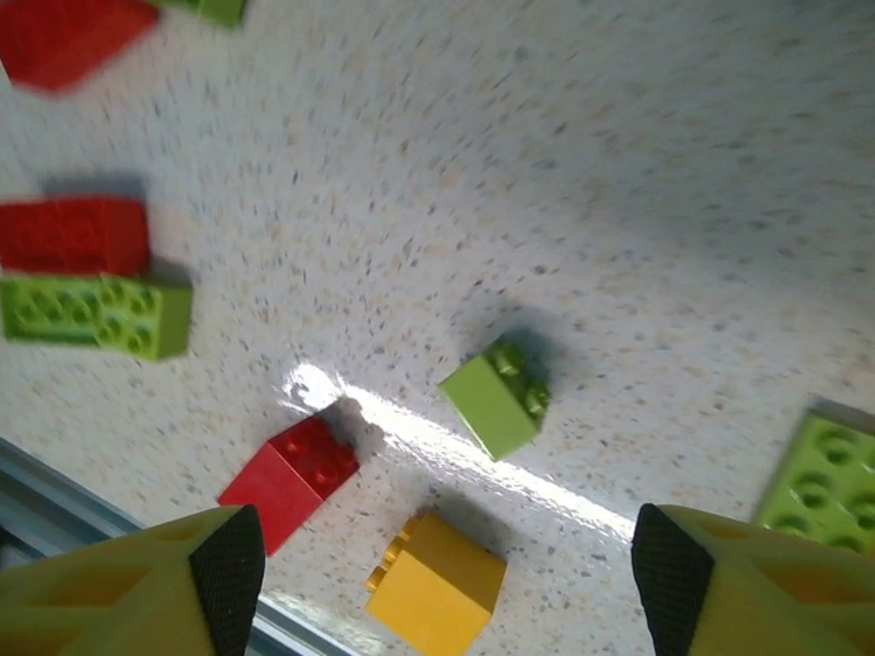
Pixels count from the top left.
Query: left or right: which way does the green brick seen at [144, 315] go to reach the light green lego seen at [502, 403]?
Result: right
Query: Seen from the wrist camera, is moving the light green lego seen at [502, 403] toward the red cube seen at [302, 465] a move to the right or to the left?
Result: left
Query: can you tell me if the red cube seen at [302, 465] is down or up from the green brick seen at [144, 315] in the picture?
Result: down
